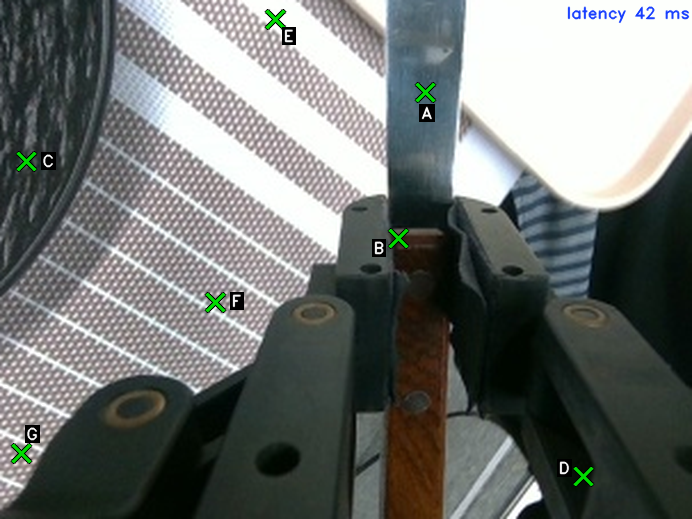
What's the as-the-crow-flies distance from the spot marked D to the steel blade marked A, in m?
0.068 metres.
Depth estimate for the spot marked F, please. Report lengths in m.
0.164 metres.
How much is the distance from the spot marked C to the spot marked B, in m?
0.098 metres.
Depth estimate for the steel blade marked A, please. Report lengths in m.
0.091 metres.
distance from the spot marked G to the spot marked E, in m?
0.154 metres.
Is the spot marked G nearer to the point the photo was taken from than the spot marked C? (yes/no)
No.
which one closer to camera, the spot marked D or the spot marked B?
The spot marked D.
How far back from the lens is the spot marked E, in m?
0.154 metres.
